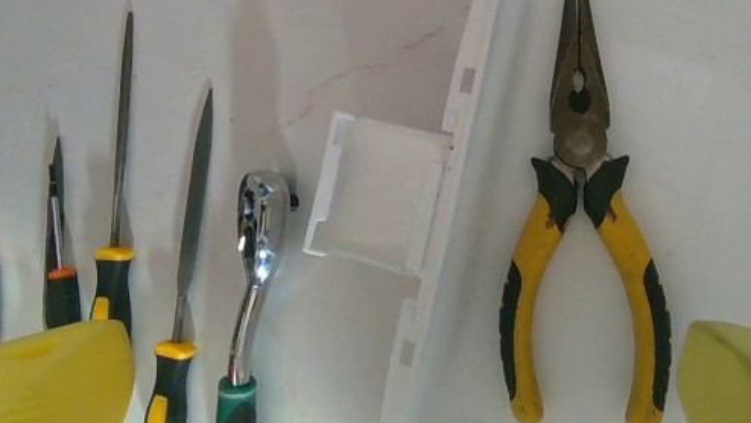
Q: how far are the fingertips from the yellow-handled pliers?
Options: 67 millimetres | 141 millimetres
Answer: 141 millimetres
